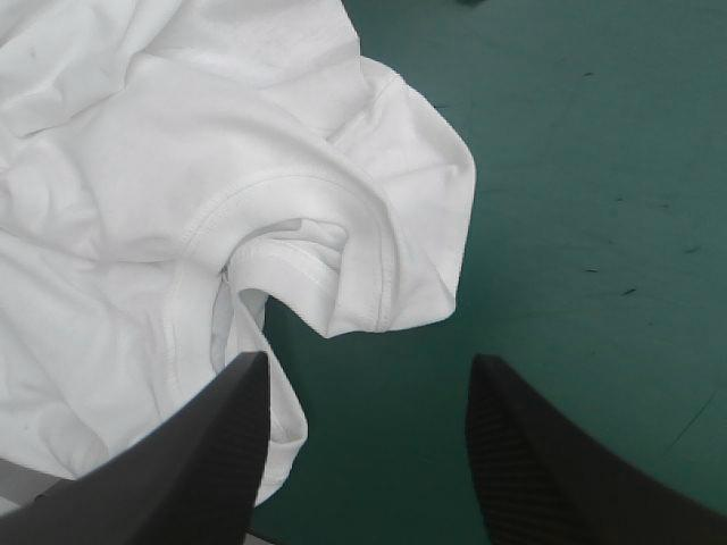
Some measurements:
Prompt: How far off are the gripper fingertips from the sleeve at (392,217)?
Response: About 130 millimetres straight-line.

